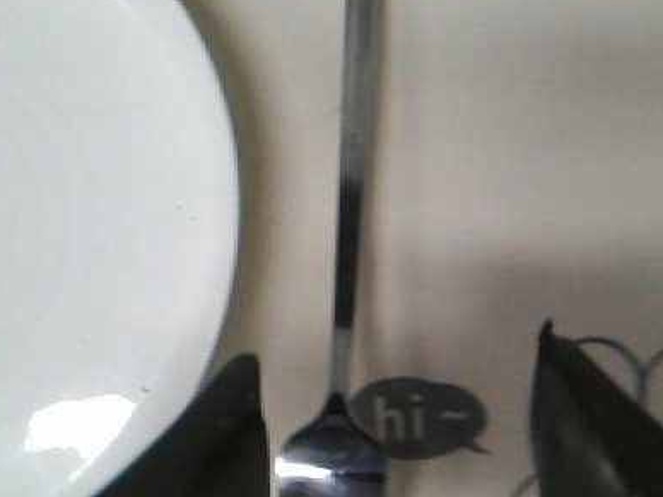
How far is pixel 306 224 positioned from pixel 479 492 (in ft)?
0.243

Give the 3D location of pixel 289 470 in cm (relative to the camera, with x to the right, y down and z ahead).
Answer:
(-0.9, 4.9, 19.3)

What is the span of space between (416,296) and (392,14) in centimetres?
7.1

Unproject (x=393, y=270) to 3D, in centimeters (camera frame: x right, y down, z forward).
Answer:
(1.5, 0.5, 20.3)

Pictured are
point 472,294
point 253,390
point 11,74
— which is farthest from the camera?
point 11,74

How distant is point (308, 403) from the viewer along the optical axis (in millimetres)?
205

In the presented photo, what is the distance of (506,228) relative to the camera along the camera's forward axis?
0.200 meters

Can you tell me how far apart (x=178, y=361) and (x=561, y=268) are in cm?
9.3

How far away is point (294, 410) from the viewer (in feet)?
0.673

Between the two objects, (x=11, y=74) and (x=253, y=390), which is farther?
(x=11, y=74)

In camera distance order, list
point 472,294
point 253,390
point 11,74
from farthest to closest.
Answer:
point 11,74, point 472,294, point 253,390

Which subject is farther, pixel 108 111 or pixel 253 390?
pixel 108 111

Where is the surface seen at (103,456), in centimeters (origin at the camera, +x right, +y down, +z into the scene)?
(-5.4, 4.9, 20.9)

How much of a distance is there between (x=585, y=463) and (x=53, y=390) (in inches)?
6.13

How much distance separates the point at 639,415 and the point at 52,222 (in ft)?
0.539

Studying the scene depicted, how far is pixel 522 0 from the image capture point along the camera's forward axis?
0.203m

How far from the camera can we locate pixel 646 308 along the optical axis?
193 millimetres

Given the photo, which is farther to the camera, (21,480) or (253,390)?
(21,480)

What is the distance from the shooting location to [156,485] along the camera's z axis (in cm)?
8.4

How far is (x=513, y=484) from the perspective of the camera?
0.195m

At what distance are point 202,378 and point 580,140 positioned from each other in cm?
10.5

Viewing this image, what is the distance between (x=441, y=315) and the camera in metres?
0.201

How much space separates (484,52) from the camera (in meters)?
0.203
